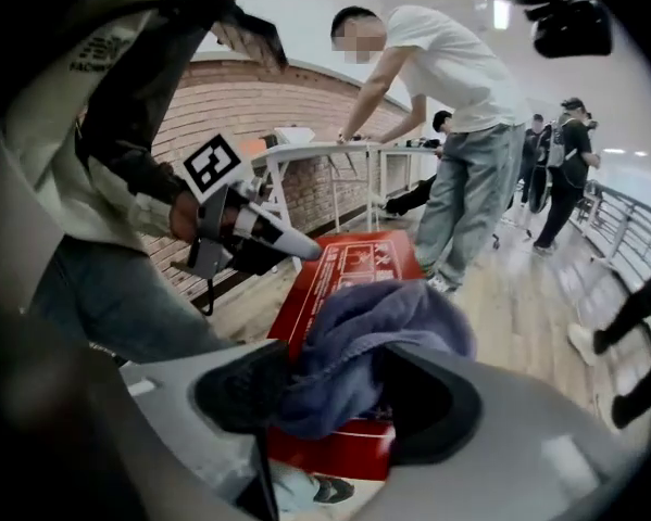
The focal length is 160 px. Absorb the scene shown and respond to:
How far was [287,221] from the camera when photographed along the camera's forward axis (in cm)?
72.5

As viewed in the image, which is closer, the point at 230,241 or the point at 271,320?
the point at 230,241

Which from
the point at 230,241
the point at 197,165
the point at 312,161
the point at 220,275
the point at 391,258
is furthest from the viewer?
the point at 312,161

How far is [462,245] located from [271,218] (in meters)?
0.81

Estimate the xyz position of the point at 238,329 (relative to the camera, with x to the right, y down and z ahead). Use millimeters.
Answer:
(-489, 384, 826)

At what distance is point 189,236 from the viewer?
15.5 centimetres

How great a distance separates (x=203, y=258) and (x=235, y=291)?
1.09m

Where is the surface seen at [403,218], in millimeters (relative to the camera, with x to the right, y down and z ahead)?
(892, -482, 1730)

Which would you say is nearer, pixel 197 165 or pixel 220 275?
pixel 197 165

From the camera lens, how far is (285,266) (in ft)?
4.15

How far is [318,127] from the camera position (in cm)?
121.0

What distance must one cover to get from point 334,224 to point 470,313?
55.88 inches

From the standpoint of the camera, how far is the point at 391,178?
7.502ft

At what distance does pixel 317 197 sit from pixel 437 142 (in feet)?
5.13

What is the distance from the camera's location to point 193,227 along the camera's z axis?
0.15m

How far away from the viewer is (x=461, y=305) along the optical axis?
712 millimetres

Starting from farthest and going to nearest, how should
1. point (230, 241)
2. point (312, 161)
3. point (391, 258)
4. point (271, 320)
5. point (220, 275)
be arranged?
point (312, 161) > point (220, 275) > point (271, 320) > point (391, 258) > point (230, 241)

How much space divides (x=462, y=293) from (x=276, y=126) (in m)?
1.66

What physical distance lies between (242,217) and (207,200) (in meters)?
0.04

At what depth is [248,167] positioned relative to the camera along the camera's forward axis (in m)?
0.15

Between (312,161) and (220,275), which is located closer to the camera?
(220,275)

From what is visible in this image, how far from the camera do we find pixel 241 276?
45.72 inches

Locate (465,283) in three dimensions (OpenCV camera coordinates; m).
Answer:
(0.871, 0.146, 0.821)
